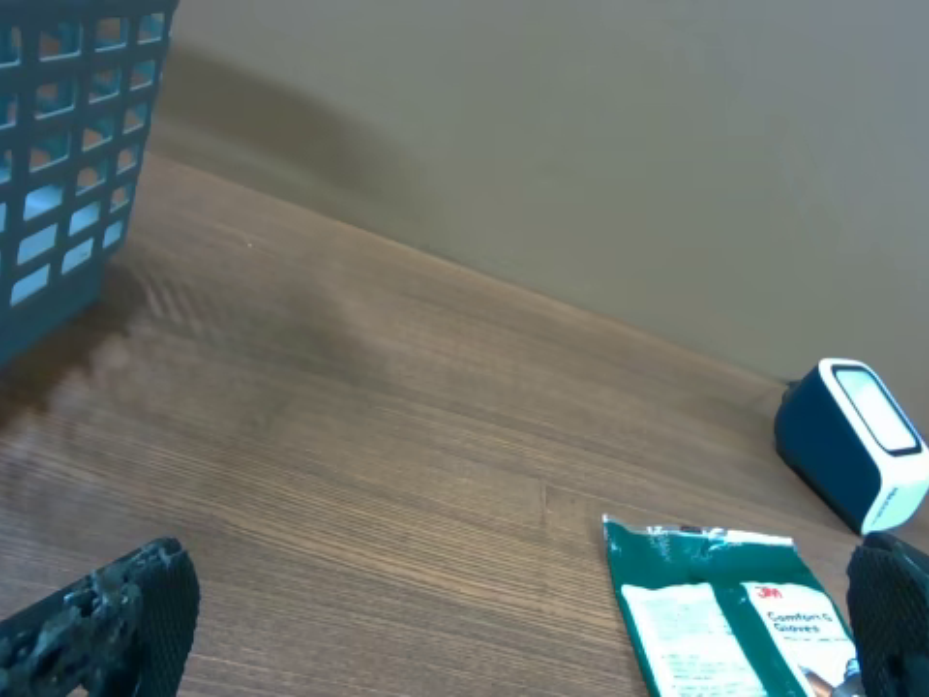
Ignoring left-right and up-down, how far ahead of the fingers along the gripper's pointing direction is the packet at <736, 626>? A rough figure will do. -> 17cm
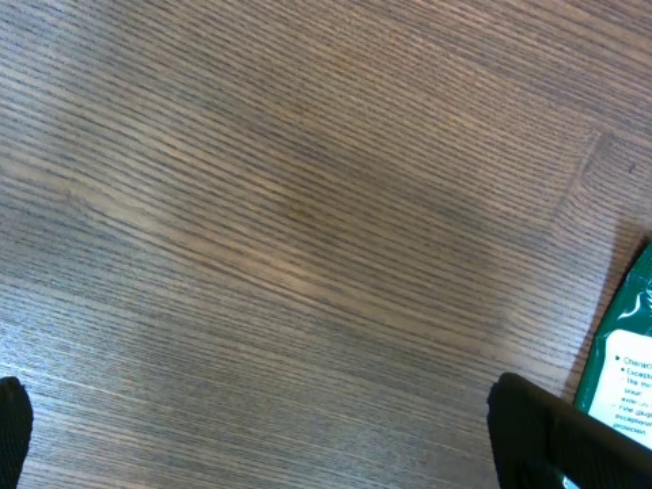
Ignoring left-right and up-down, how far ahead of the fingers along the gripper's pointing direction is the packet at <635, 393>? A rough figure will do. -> 7cm
